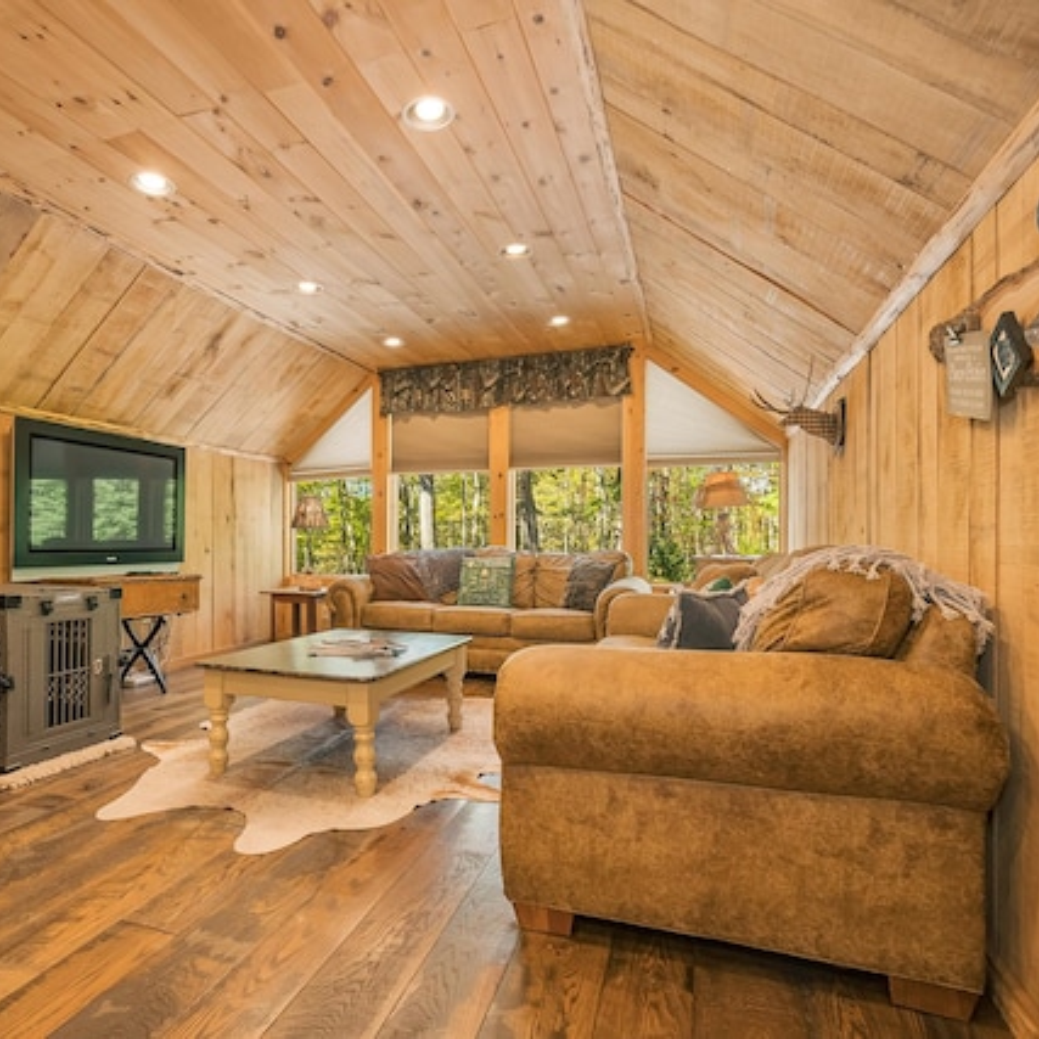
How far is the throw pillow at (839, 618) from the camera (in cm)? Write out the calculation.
Edges: (761, 618), (911, 627)
Real size ~ 34.4 cm
Apparent size = sqrt((911 - 761)**2 + (627 - 618)**2) = 150 px
Focal length ~ 720 px
Depth = focal length * real size / apparent size = 720 * 34.4 / 150 = 165.1 cm
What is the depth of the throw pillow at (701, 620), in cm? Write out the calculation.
Edges: (658, 645), (744, 590)
Real size ~ 30.6 cm
Apparent size = sqrt((744 - 658)**2 + (645 - 590)**2) = 102 px
Depth = focal length * real size / apparent size = 720 * 30.6 / 102 = 216.0 cm
